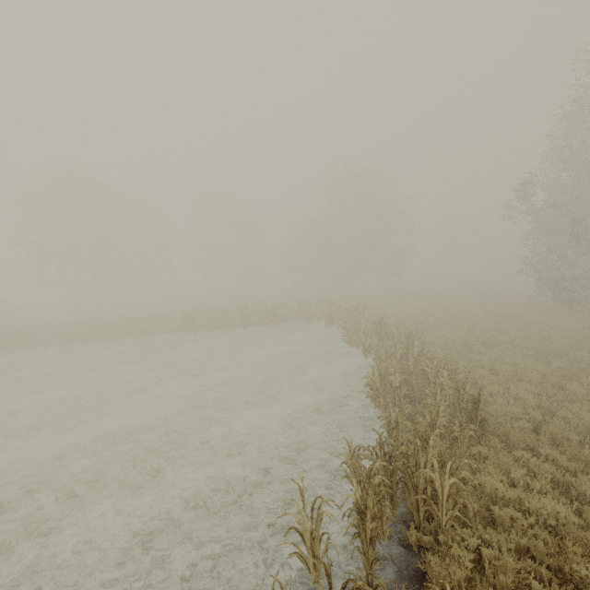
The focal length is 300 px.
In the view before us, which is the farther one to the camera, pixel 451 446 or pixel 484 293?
pixel 484 293

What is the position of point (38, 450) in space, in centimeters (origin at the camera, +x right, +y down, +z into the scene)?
(-880, 532, 1011)

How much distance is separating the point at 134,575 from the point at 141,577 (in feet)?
0.58

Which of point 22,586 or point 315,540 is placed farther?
point 22,586

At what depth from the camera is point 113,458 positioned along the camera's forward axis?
954 centimetres

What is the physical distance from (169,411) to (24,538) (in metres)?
5.78

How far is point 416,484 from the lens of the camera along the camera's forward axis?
19.9 feet

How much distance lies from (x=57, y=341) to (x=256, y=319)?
14.8 meters

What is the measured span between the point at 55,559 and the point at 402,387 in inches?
397

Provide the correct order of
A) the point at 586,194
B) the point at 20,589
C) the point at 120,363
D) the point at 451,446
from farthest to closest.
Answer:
the point at 586,194 → the point at 120,363 → the point at 451,446 → the point at 20,589

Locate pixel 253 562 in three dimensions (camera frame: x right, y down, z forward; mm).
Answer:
(-828, 5284, 5820)

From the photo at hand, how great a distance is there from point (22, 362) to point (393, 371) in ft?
74.2

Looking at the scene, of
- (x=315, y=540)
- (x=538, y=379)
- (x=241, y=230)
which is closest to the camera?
(x=315, y=540)

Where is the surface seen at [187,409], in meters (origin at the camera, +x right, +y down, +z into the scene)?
(-4.57, 4.88, 12.55)

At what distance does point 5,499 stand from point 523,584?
12098 millimetres

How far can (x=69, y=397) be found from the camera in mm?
13945

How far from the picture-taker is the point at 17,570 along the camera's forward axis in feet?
19.9

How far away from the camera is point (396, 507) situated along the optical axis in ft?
20.8

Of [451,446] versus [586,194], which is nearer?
[451,446]
